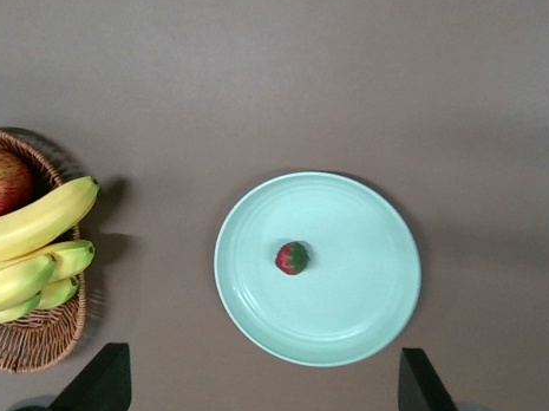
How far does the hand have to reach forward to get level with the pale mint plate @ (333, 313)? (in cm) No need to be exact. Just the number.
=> 30
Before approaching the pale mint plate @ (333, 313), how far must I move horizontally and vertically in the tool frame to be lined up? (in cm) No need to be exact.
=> right 5 and down 8
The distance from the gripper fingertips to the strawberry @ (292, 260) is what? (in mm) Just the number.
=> 267
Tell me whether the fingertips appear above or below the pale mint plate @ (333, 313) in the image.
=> Below.
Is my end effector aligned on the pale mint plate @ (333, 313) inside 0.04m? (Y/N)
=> N.
